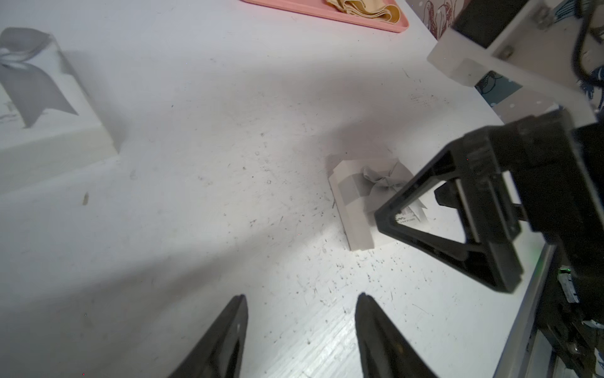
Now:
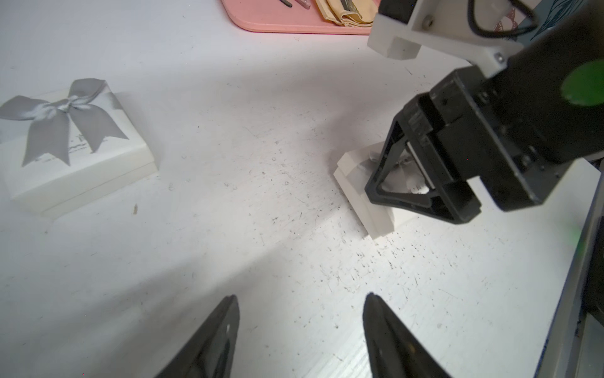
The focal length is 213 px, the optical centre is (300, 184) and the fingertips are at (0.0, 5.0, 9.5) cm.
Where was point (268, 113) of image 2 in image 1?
[255, 99]
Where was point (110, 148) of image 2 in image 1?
[52, 123]
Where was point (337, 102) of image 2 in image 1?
[332, 97]
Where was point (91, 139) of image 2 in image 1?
[26, 110]
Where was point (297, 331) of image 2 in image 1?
[266, 347]
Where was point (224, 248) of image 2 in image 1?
[192, 251]
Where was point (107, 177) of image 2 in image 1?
[48, 159]
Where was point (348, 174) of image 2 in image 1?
[340, 182]
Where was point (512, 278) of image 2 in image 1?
[478, 294]
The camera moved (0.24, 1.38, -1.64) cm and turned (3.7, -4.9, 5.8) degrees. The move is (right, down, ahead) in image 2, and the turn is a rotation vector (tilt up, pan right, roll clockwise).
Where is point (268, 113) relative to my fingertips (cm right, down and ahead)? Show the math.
In image 1: (255, 99)
Lens distortion: small
Without the rotation = (255, 99) rotated by (-3.7, 4.9, -5.8) degrees = (267, 120)
Shift in y = 120 - 113 = 7 px, too small to triangulate
Depth: about 25.0 cm
Right of the camera: about -3.8 cm
Down from the camera: about -7.9 cm
Offset = (right, down, depth) - fingertips = (-3.8, -7.9, 25.0) - (0.0, 5.0, 9.5) = (-3.8, -12.9, 15.5) cm
Is that point where the fingertips would close? no
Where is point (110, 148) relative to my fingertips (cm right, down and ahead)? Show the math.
In image 1: (52, 123)
Lens distortion: small
Without the rotation = (52, 123) rotated by (-3.7, 4.9, -5.8) degrees = (90, 164)
Shift in x = 90 - 110 = -20 px
Pixels from centre = 90 - 300 = -210 px
Depth = (focal length * move right - pixels from centre * move ahead) / shift = (213 * 0.24 - (-210) * (-1.64)) / (-20) = (51.12 - 344.4) / (-20) = -293.28 / (-20) = 14.7 cm
Right of the camera = (x - centre x) * depth / focal length = (110 - 300) * 14.7 / 213 = -13.1 cm
Down from the camera = (y - centre y) * depth / focal length = (148 - 184) * 14.7 / 213 = -2.5 cm
Offset = (right, down, depth) - fingertips = (-13.1, -2.5, 14.7) - (0.0, 5.0, 9.5) = (-13.1, -7.5, 5.2) cm
Is that point where the fingertips would close? no
